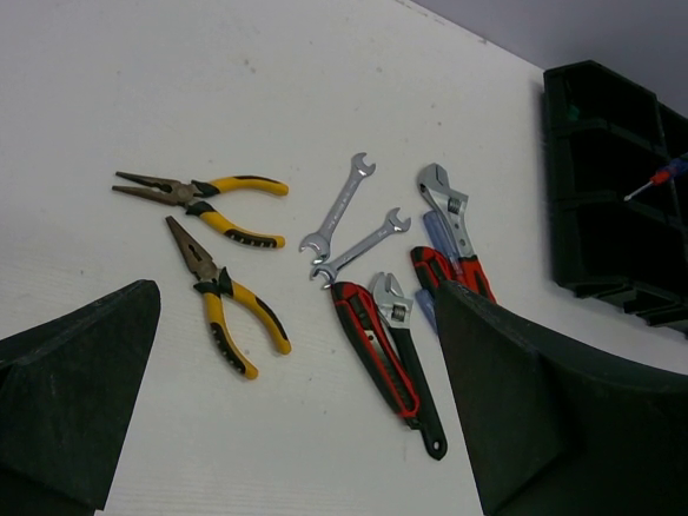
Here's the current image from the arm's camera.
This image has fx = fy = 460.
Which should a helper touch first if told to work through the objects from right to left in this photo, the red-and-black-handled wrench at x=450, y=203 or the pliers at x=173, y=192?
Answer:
The red-and-black-handled wrench.
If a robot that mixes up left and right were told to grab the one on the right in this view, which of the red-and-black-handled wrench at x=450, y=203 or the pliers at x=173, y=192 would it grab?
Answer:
The pliers.
